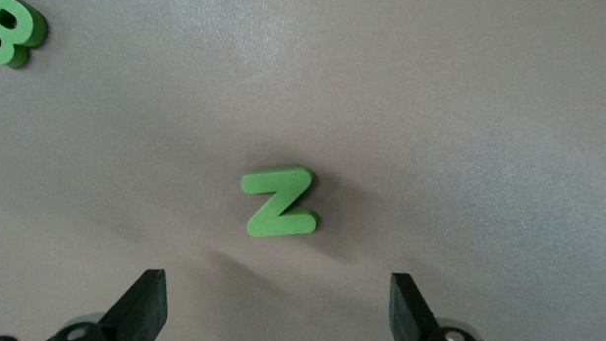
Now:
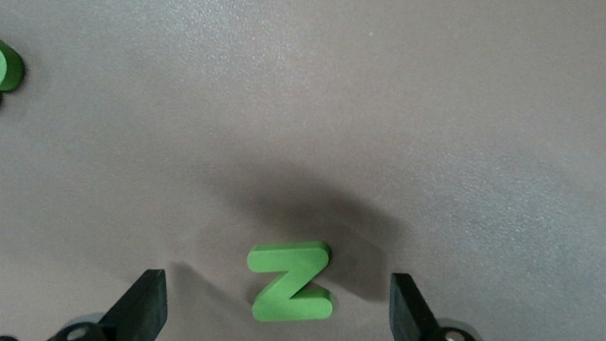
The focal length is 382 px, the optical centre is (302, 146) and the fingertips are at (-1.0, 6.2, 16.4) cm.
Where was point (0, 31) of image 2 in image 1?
out of view
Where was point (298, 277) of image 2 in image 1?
[285, 195]
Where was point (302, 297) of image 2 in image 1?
[289, 214]
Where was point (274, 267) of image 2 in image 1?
[265, 189]
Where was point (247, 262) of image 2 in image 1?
[242, 186]
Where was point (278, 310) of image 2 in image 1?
[269, 225]
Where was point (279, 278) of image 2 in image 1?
[269, 198]
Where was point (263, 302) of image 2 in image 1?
[256, 219]
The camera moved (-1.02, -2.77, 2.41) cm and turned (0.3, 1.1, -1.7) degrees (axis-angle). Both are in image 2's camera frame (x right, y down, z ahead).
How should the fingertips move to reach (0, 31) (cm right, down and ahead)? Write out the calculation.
Match in image 1: out of view, so can't triangulate
Estimated depth ≈ 14.9 cm
Right of the camera = (x - centre x) × depth / focal length = (0 - 302) × 14.9 / 382 = -11.8 cm
Down from the camera = (y - centre y) × depth / focal length = (31 - 146) × 14.9 / 382 = -4.5 cm
Offset = (right, down, depth) - fingertips = (-11.8, -4.5, 14.9) - (-1.0, 6.2, 16.4) = (-10.8, -10.7, -1.5) cm
Would the fingertips close on that exact spot? no
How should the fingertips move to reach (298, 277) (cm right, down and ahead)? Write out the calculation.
Match in image 1: (285, 195)
Lens distortion: small
With the camera's turn undone = (285, 195) rotated by (-0.3, -1.1, 1.7) degrees = (276, 196)
Shift in y = 196 - 277 = -81 px
Pixels from centre = 196 - 146 = 50 px
Depth = (focal length × move down - pixels from centre × move ahead) / shift = (382 × (-2.77) - 50 × 2.41) / (-81) = (-1058.14 - 120.5) / (-81) = -1178.64 / (-81) = 14.6 cm
Right of the camera = (x - centre x) × depth / focal length = (298 - 302) × 14.6 / 382 = -0.2 cm
Down from the camera = (y - centre y) × depth / focal length = (277 - 146) × 14.6 / 382 = 5.0 cm
Offset = (right, down, depth) - fingertips = (-0.2, 5.0, 14.6) - (-1.0, 6.2, 16.4) = (0.8, -1.2, -1.8) cm
Would the fingertips close on that exact spot? maybe
